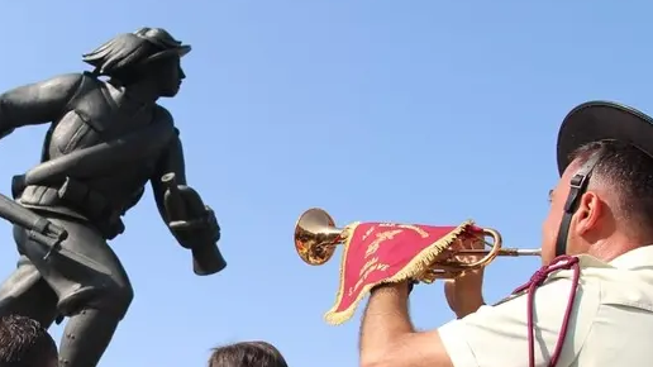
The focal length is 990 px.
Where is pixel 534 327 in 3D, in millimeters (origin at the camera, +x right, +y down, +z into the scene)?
(412, 284, 1979)

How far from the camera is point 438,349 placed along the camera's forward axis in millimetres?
1992

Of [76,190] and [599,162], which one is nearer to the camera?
[599,162]

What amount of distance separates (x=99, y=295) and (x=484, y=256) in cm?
333

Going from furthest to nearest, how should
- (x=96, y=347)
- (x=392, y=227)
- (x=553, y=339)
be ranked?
(x=96, y=347) → (x=392, y=227) → (x=553, y=339)

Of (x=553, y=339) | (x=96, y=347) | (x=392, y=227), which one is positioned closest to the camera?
(x=553, y=339)

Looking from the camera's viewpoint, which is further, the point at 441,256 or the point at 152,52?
the point at 152,52

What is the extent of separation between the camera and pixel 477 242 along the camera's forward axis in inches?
100

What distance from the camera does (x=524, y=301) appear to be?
6.65 ft

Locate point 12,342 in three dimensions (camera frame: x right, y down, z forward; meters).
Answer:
(-0.84, 0.43, 2.64)

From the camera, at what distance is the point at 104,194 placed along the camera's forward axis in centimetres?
586

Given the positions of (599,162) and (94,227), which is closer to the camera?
(599,162)

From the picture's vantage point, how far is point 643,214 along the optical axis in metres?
2.20

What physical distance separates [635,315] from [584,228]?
28 cm

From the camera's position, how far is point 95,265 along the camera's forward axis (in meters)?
5.53

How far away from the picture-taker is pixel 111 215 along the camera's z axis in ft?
19.5

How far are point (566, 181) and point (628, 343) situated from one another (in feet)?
1.52

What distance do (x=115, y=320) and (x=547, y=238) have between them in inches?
145

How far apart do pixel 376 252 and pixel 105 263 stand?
3.54 meters

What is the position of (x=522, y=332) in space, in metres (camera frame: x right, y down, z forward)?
(0.39, 0.29, 1.97)

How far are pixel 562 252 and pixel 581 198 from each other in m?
0.13

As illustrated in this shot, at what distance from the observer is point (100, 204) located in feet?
19.1

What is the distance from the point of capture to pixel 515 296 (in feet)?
6.85
